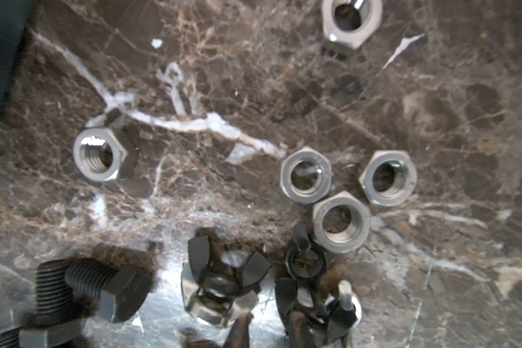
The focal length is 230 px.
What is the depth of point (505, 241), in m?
0.106
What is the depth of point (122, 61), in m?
0.101
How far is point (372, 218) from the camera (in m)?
0.107
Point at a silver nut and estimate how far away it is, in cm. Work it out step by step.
Position in the image: (392, 162)
Edge pixels: (359, 178), (417, 178)
Span in pixels = 417 − 359 = 58 px
True span ≈ 2.3 cm
Distance = focal length × true span ÷ span in pixels = 230 × 2.3 ÷ 58 = 9.1 cm
